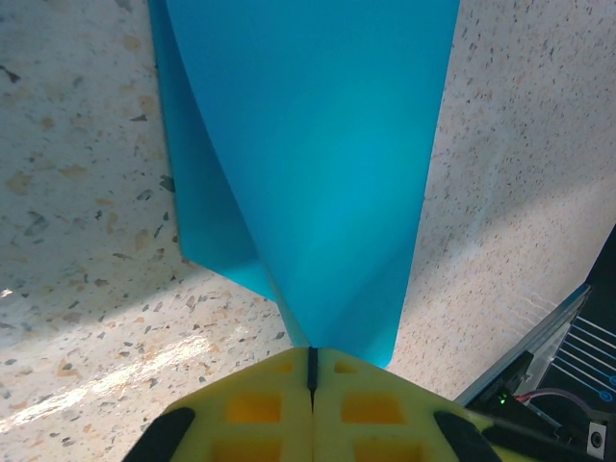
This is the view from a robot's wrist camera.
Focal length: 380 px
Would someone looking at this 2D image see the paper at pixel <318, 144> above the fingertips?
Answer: yes
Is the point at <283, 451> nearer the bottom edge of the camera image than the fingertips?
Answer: yes
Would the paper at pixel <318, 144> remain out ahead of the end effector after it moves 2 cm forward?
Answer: yes
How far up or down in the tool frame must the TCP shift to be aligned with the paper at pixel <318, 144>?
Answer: 4.5 cm up
